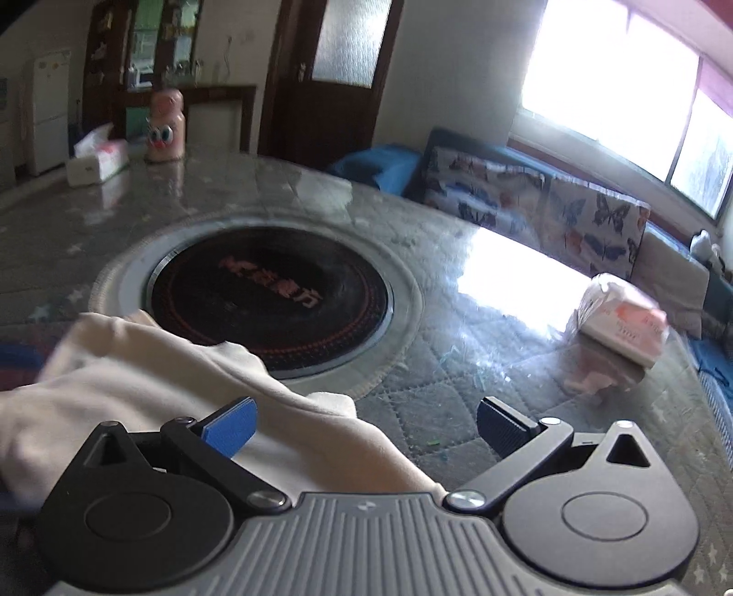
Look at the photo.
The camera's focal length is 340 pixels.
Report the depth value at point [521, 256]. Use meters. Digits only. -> 0.473
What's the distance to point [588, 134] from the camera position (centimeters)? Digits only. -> 187.6
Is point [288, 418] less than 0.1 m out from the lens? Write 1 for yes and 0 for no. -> 0
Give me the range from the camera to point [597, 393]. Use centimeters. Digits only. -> 26.7
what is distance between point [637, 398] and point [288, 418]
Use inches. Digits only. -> 13.8
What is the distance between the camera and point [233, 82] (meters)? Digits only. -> 1.927
